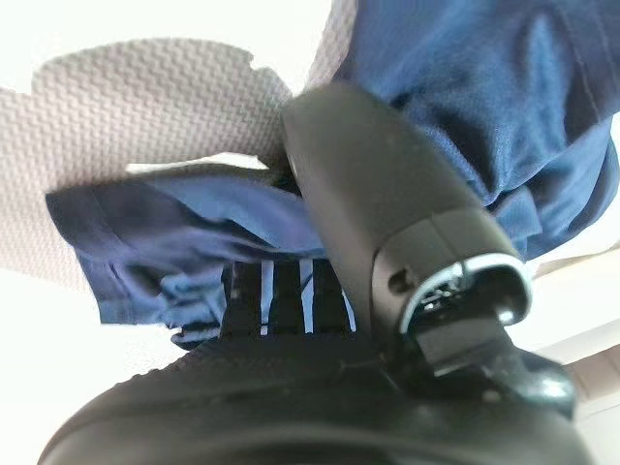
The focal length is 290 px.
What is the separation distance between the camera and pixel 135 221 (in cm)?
11.8

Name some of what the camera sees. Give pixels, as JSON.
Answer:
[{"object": "bunched blue garment", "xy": [484, 78]}]
